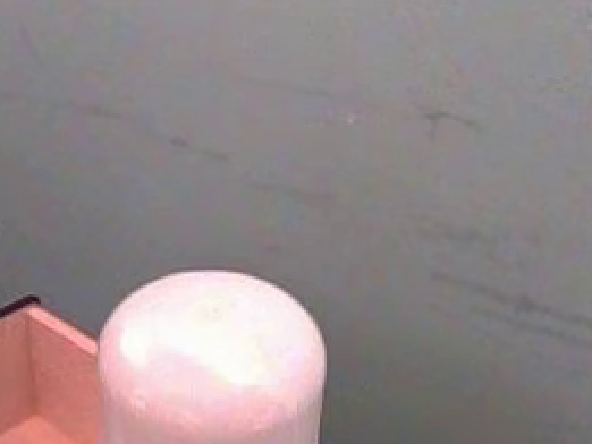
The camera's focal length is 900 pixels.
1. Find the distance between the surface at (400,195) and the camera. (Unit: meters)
0.337 meters
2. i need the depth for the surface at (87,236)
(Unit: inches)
18.3 inches
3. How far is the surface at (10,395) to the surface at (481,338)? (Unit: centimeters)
18.6 centimeters
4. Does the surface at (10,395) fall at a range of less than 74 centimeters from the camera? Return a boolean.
true
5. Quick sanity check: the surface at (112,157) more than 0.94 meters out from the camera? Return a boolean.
false
